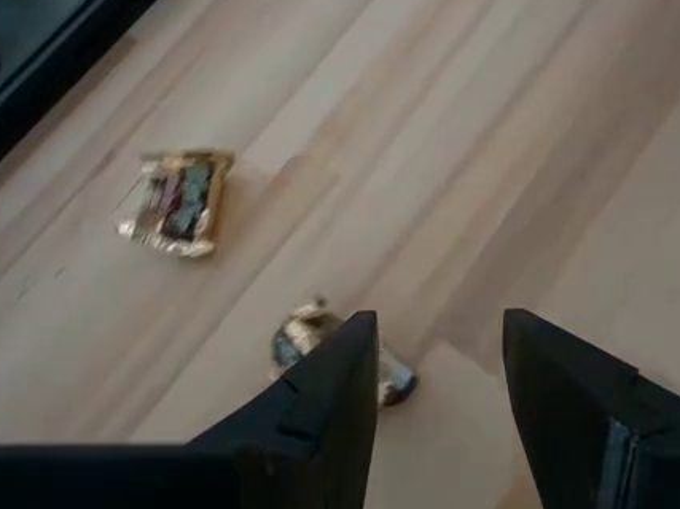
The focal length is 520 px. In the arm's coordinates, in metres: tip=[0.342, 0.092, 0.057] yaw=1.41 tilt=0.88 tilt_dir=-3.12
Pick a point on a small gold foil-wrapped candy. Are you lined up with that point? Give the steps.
Small gold foil-wrapped candy: pixel (172, 225)
Going straight down, the gripper lands at: (461, 394)
Offset right in the picture ≈ -0.106 m
Offset up in the picture ≈ 0.068 m
Picture right, in the arm's axes = (cos(yaw), sin(yaw)) = (cos(1.41), sin(1.41)) = (0.160, 0.987)
Picture up, in the arm's axes = (-sin(yaw), cos(yaw)) = (-0.987, 0.160)
Move = offset right × picture right + offset up × picture up = -0.106 × (0.160, 0.987) + 0.068 × (-0.987, 0.160) = (-0.084, -0.094) m
Target = tip + move = (0.342, 0.092) + (-0.084, -0.094) = (0.258, -0.002) m
Length of the move = √((-0.084)² + (-0.094)²) = 0.126 m
Lined up (within 0.02 m)? 0.126 ≥ 0.02, so no
